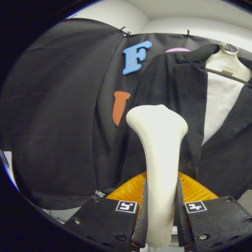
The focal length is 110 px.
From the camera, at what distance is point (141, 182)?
109 mm

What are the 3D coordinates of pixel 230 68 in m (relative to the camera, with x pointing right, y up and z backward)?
(0.213, 0.158, -0.133)

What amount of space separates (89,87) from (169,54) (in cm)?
66.0

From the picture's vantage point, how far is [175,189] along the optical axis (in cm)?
8.8

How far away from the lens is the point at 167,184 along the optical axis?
92mm

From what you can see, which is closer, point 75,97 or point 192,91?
point 192,91

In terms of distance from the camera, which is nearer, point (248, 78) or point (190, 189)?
point (190, 189)

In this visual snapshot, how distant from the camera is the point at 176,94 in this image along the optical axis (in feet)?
0.658

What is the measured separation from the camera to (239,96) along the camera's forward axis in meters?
0.121

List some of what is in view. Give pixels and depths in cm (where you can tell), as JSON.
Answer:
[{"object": "white garment steamer", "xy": [161, 150], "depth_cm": 11.1}, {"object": "white hanger", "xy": [229, 65]}, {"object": "dark jacket", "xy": [238, 140], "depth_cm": 12.8}]

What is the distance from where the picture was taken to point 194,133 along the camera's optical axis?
0.174m

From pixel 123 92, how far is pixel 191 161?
2.467 feet

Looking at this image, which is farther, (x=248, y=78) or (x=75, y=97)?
(x=75, y=97)

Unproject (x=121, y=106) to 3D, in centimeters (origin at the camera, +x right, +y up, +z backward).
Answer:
(-4.1, 16.5, -84.2)

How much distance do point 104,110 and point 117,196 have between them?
832 mm

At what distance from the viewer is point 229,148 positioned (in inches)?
5.44

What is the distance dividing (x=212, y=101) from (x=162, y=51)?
730 mm

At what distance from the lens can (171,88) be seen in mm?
207
